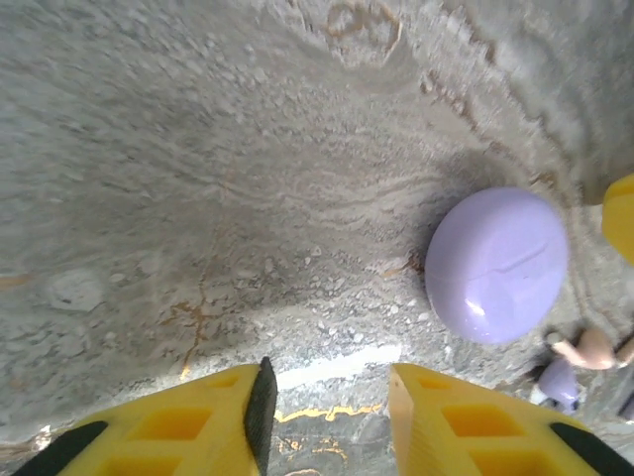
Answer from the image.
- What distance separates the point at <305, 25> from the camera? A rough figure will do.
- 0.09 m
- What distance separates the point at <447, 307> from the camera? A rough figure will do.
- 0.11 m
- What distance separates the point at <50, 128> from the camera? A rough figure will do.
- 0.08 m
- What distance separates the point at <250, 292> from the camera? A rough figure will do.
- 0.10 m
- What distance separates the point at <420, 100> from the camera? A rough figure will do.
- 0.11 m
